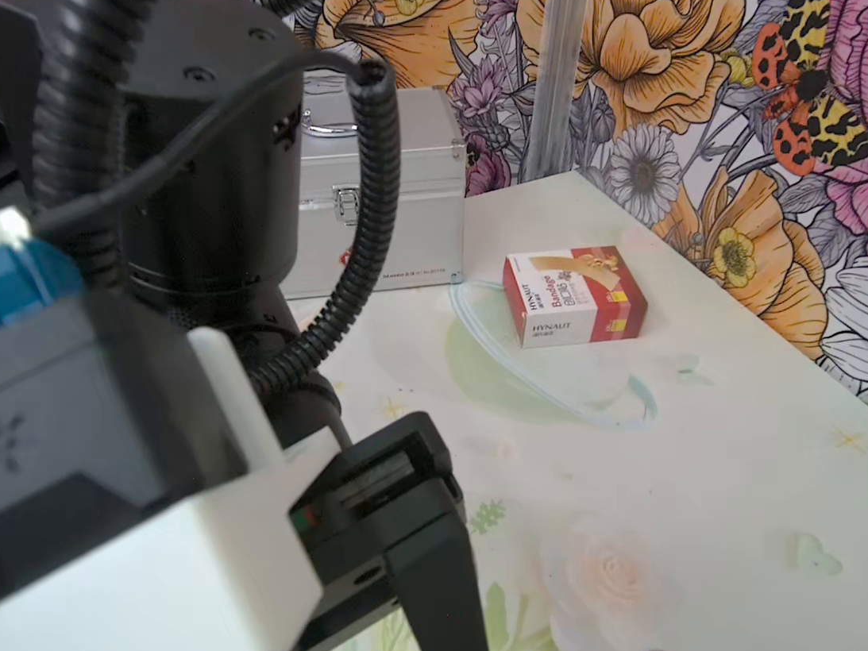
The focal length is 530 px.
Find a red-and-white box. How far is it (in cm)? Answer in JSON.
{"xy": [576, 299], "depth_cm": 56.2}
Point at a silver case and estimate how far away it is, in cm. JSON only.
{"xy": [434, 163], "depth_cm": 55.0}
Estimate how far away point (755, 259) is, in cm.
59.7
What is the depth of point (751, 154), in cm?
56.5
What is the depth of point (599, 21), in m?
0.702
